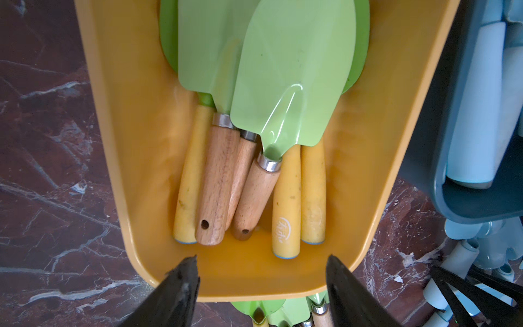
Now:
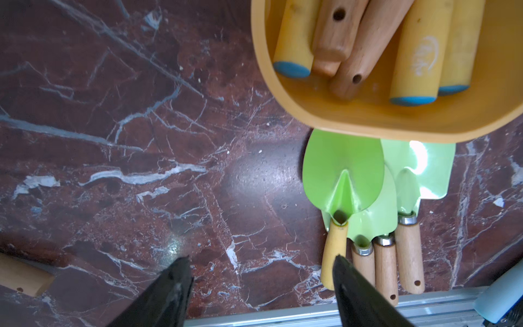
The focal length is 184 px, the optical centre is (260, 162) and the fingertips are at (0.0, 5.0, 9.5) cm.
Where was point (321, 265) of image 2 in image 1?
out of view
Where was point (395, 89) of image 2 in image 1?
[272, 245]
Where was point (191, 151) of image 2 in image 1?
[125, 270]
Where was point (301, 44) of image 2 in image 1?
[188, 228]
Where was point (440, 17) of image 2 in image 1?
[288, 205]
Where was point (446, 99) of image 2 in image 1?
[310, 249]
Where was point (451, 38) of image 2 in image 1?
[305, 210]
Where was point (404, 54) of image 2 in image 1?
[273, 222]
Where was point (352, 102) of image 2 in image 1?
[249, 239]
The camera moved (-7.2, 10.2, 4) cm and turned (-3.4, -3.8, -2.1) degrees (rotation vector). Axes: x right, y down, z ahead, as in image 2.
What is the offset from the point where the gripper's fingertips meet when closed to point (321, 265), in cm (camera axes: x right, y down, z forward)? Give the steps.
Match in image 1: out of view, so can't triangulate
Estimated depth ≈ 22.0 cm
Right of the camera ≈ 7.3 cm
Down from the camera ≈ 11.5 cm
Offset = (right, down, depth) − fingertips = (7.3, 11.5, 22.0) − (0.0, 5.0, 9.5) = (7.3, 6.5, 12.5) cm
If I closed now, would that point be between the fingertips? no
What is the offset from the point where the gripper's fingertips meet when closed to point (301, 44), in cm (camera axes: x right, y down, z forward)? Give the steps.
Match in image 1: (188, 228)
Lens distortion: small
Corrected for the turn = (188, 228) rotated by (3.4, 3.8, 2.1) degrees = (201, 212)
Disparity in y = 212 − 44 = 168 px
Pixels from centre = 212 − 162 = 50 px
Depth = (focal length × move down − pixels from centre × move ahead) ÷ disparity = (184 × 10.2 − 50 × 4) ÷ 168 = (1876.8 − 200) ÷ 168 = 1676.8 ÷ 168 = 10.0 cm
Right of the camera ≈ 2.3 cm
Down from the camera ≈ -6.1 cm
Offset = (right, down, depth) − fingertips = (2.3, -6.1, 10.0) − (0.0, 5.0, 9.5) = (2.3, -11.1, 0.5) cm
If I closed now, would that point be between the fingertips? no
